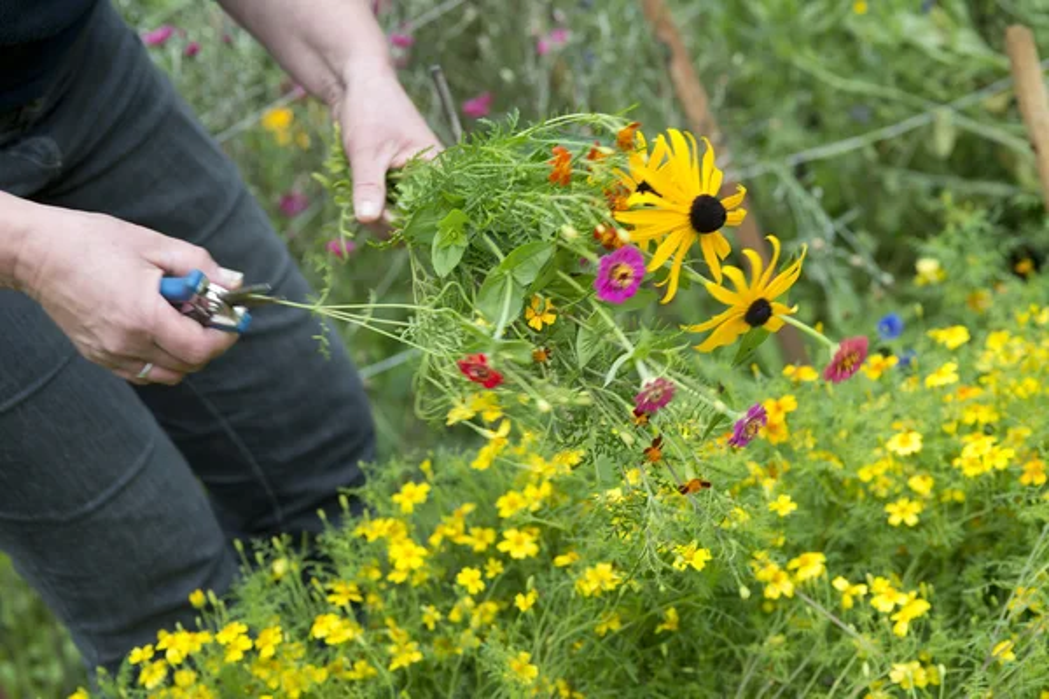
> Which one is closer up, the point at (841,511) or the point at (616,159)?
The point at (616,159)
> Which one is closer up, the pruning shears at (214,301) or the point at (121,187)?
The pruning shears at (214,301)
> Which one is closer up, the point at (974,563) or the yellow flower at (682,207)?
The yellow flower at (682,207)
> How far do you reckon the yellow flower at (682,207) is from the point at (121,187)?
63 cm
